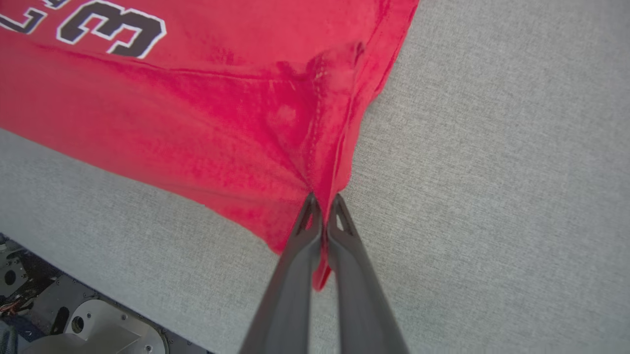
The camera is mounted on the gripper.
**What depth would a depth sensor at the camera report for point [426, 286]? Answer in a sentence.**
It's about 15.5 cm away.

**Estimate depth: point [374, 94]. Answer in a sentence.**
The camera is 15.7 cm from point [374, 94].

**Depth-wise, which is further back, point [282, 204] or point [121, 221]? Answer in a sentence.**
Point [121, 221] is deeper.

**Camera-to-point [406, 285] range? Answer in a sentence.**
It's about 15.6 cm away.

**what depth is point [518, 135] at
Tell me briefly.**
Around 15.7 cm.

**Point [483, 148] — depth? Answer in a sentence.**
I'd say 15.7 cm.

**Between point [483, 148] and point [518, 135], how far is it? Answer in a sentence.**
That's roughly 2.6 cm.

